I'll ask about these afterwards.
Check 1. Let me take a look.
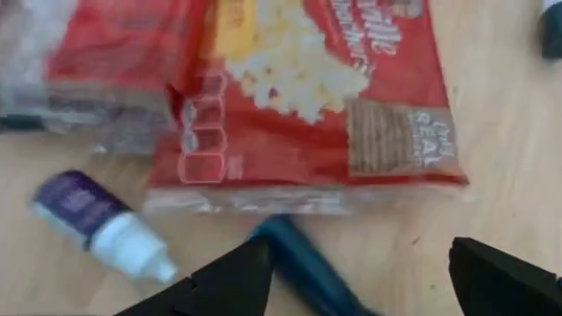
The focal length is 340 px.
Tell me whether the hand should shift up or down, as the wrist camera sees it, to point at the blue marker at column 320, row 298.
Down
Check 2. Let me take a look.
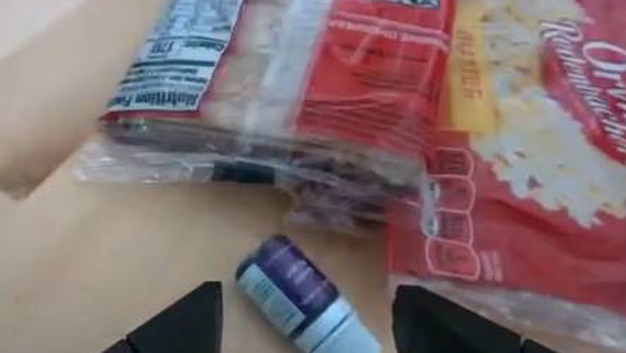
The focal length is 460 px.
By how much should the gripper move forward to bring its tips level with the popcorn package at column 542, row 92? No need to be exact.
Approx. 2 inches
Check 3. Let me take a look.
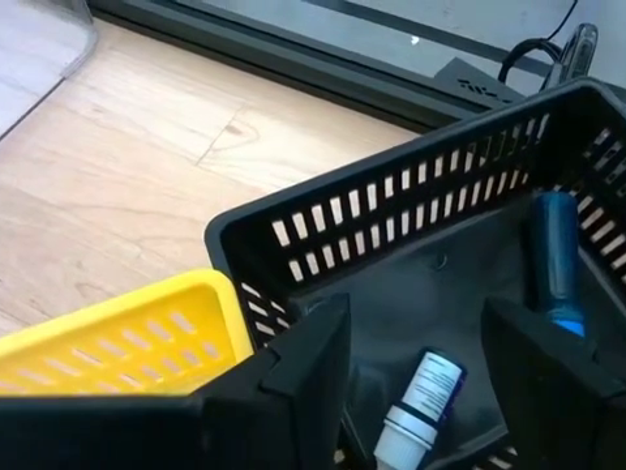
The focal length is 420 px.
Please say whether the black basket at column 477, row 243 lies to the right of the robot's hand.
Yes
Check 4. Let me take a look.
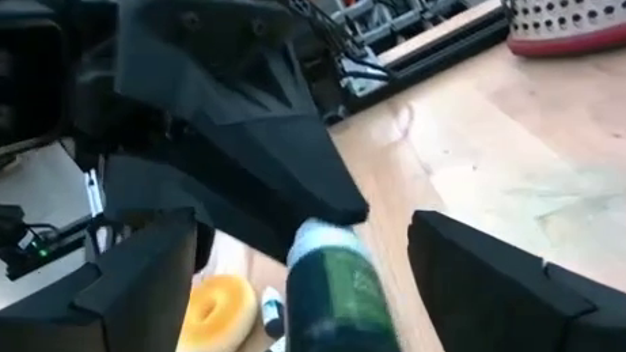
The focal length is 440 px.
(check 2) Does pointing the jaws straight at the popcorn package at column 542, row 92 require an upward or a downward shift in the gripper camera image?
Up
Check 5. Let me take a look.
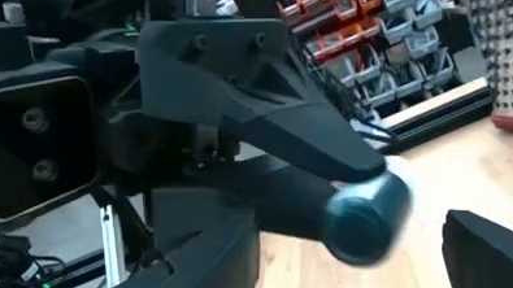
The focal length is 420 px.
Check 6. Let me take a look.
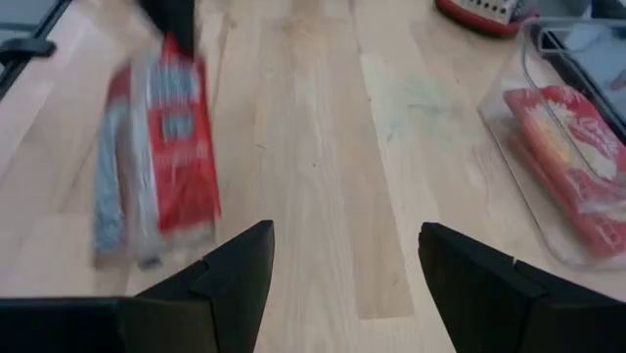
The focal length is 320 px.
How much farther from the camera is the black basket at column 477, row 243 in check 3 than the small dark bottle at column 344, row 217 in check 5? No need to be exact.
3 inches
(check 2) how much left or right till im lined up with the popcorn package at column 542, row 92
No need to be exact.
Right by 3 inches
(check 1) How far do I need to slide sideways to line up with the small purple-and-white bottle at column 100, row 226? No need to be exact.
Left by 3 inches
